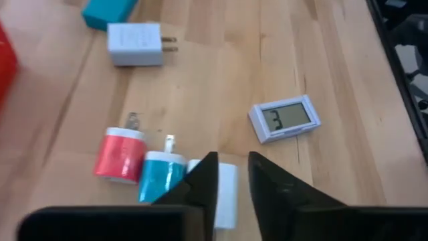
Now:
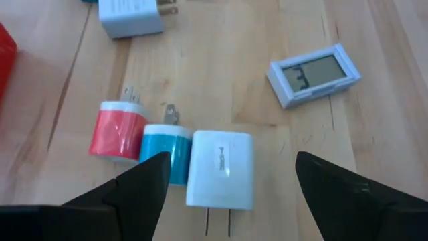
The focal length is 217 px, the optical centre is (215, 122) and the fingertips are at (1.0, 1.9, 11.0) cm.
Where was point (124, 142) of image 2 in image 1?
[127, 165]
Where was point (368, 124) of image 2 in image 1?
[325, 162]
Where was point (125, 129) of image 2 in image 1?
[128, 154]
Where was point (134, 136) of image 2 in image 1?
[135, 160]
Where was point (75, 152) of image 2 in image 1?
[72, 170]
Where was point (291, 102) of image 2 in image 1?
[268, 139]
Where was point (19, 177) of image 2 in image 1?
[11, 191]
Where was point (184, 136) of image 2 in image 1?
[181, 163]
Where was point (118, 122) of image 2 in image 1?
[123, 147]
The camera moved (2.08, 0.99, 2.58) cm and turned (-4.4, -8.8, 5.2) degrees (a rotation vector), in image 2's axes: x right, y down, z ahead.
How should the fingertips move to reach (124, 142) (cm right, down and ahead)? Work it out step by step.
In image 1: (127, 165)
Lens distortion: small
Without the rotation = (127, 165) rotated by (4.4, 8.8, -5.2) degrees = (168, 152)
Shift in x = 168 - 124 = 44 px
Pixels from centre = 168 - 215 = -47 px
Depth = (focal length · move right - pixels from centre · move ahead) / shift = (217 · 2.08 - (-47) · 2.58) / 44 = (451.36 - (-121.26)) / 44 = 572.62 / 44 = 13.0 cm
Right of the camera = (x - centre x) · depth / focal length = (124 - 215) · 13.0 / 217 = -5.5 cm
Down from the camera = (y - centre y) · depth / focal length = (142 - 122) · 13.0 / 217 = 1.2 cm
From the fingertips = (right, down, depth) - fingertips = (-5.5, 1.2, 13.0) - (1.0, 1.9, 11.0) = (-6.5, -0.7, 2.0) cm
Would closing now pinch that exact spot? no
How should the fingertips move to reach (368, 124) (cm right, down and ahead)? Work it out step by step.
In image 1: (325, 162)
Lens distortion: small
Without the rotation = (325, 162) rotated by (4.4, 8.8, -5.2) degrees = (372, 135)
Shift in y = 135 - 124 = 11 px
Pixels from centre = 135 - 122 = 13 px
Depth = (focal length · move down - pixels from centre · move ahead) / shift = (217 · 0.99 - 13 · 2.58) / 11 = (214.83 - 33.54) / 11 = 181.29 / 11 = 16.5 cm
Right of the camera ≈ 11.8 cm
Down from the camera ≈ 0.2 cm
From the fingertips = (right, down, depth) - fingertips = (11.8, 0.2, 16.5) - (1.0, 1.9, 11.0) = (10.8, -1.7, 5.5) cm
Would closing now pinch that exact spot? no
